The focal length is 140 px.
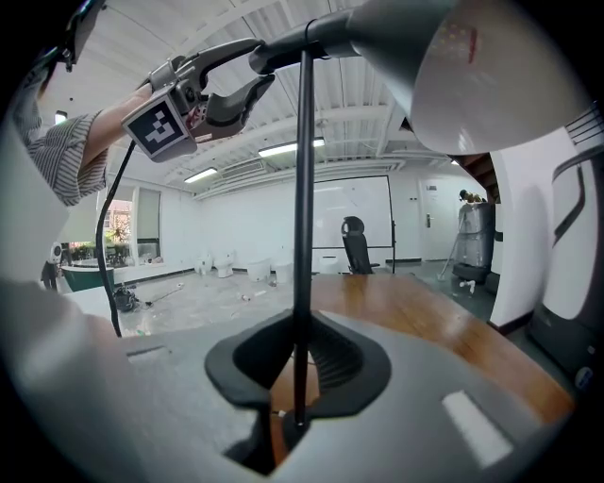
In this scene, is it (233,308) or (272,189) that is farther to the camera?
(272,189)

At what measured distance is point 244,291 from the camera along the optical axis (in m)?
2.613

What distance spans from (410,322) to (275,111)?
2757 millimetres

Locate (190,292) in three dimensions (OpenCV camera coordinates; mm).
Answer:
(-2397, 1090, 2436)

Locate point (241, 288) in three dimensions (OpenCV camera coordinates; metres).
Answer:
(-1.336, 1.001, 2.811)

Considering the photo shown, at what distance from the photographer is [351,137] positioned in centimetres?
235.2

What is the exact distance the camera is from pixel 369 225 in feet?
5.503

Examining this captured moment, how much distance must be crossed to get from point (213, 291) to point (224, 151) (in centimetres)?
284.5

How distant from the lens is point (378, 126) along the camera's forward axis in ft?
6.423

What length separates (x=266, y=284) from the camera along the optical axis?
299.8cm

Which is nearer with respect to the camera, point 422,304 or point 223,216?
point 422,304

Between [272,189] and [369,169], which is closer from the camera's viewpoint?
[369,169]

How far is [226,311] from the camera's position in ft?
6.154

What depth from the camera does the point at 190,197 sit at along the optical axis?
4.055 metres

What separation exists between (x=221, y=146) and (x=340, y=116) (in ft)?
7.330

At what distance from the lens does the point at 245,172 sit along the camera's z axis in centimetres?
317.0

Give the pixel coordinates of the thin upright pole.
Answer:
[303,188]

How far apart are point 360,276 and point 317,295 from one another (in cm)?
34.6
